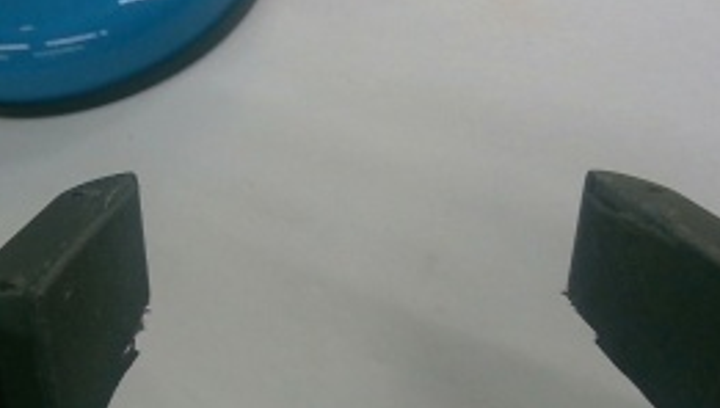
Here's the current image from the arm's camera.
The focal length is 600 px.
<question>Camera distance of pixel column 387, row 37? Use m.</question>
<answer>0.198 m</answer>
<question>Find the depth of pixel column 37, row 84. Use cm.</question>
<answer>17.7 cm</answer>
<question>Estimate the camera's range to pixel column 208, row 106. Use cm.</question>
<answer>18.5 cm</answer>
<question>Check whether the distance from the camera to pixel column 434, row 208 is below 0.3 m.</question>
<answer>Yes</answer>
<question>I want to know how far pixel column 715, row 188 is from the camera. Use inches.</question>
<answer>6.3 in</answer>
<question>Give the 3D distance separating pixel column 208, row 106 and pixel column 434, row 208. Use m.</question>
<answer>0.078 m</answer>
